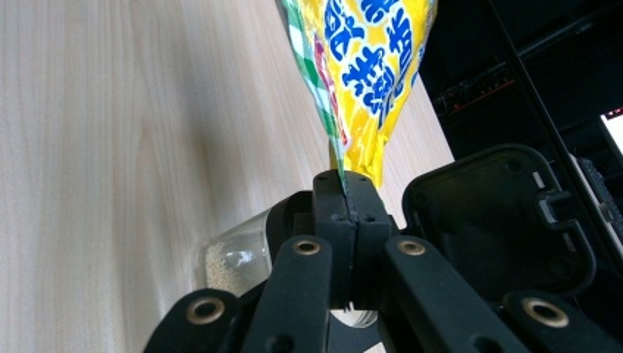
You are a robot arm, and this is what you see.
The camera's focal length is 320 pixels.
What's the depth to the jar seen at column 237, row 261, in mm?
Its depth is about 160 millimeters.
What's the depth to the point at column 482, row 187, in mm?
Its depth is about 162 millimeters.
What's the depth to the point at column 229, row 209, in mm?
Its depth is about 214 millimeters.
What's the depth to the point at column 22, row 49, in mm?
Its depth is about 166 millimeters.
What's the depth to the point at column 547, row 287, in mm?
Its depth is about 143 millimeters.
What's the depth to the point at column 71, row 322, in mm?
Its depth is about 137 millimeters.
